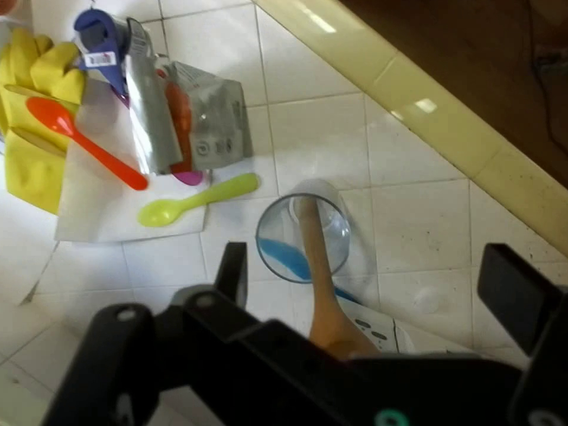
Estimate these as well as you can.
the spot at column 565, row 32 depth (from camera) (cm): 126.4
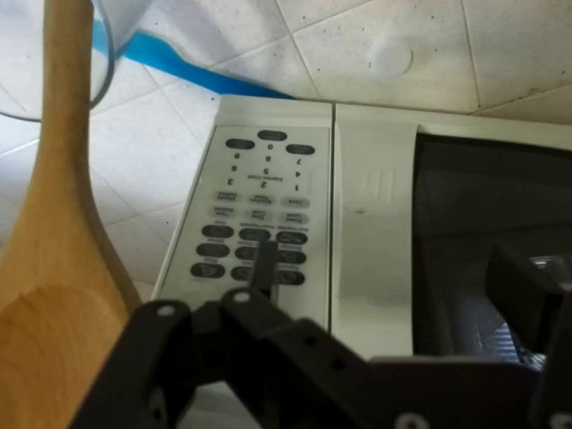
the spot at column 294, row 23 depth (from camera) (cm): 29.1
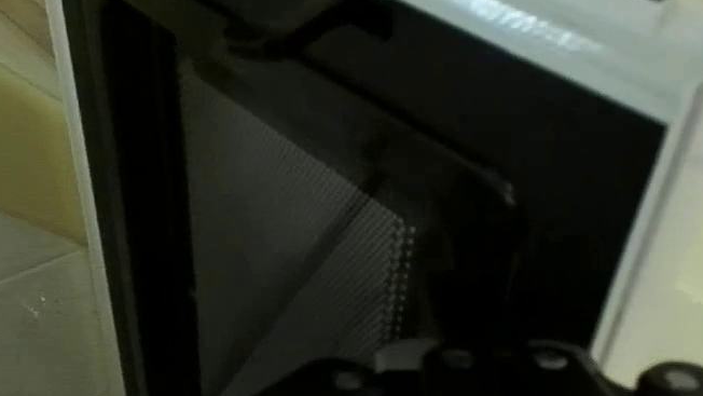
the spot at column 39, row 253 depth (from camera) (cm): 36.9
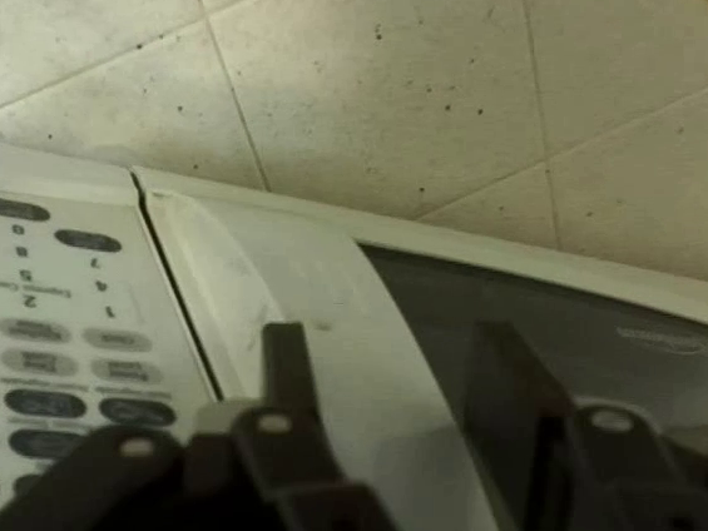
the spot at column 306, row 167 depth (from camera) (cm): 33.8
